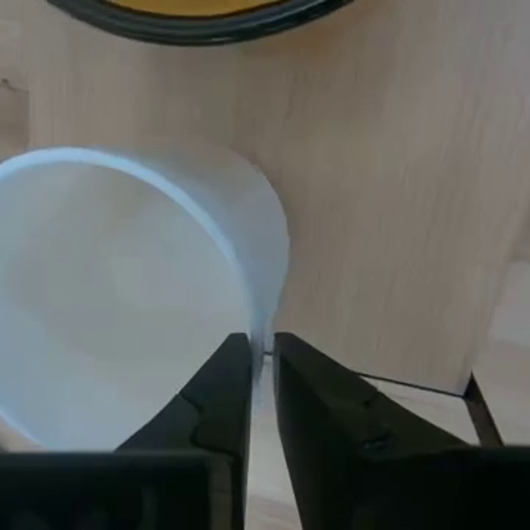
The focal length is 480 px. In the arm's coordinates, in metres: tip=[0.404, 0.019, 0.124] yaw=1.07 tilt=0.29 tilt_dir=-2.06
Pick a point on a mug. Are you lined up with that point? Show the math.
Mug: pixel (112, 252)
Going straight down, the gripper lands at: (306, 234)
Error right in the image ≈ -0.058 m
Error up in the image ≈ 0.005 m (as if seen from straight overhead; perspective puts the point's pixel below the landing spot)
Image right, in the arm's axes = (cos(yaw), sin(yaw)) = (cos(1.07), sin(1.07)) = (0.480, 0.877)
Image up, in the arm's axes = (-sin(yaw), cos(yaw)) = (-0.877, 0.480)
Move = error right * image right + error up * image up = -0.058 * (0.480, 0.877) + 0.005 * (-0.877, 0.480) = (-0.032, -0.048) m
Target = tip + move = (0.404, 0.019) + (-0.032, -0.048) = (0.372, -0.029) m
Length of the move = sqrt((-0.032)^2 + (-0.048)^2) = 0.058 m
Lined up (within 0.02 m)? 0.058 >= 0.02, so no
